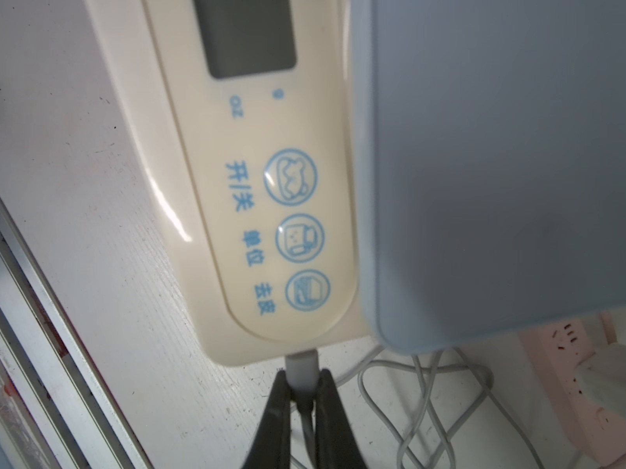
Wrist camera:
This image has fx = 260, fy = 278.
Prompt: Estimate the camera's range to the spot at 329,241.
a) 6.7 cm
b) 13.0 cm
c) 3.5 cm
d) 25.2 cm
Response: a

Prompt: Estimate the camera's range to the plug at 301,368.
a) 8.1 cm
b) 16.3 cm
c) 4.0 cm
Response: a

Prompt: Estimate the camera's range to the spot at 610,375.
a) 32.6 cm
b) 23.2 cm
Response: b

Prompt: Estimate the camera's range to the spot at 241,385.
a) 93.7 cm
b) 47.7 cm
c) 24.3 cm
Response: c

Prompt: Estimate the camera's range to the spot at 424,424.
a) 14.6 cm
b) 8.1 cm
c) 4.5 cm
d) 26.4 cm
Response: d

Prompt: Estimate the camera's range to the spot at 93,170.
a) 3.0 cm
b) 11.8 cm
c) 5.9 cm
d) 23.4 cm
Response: d

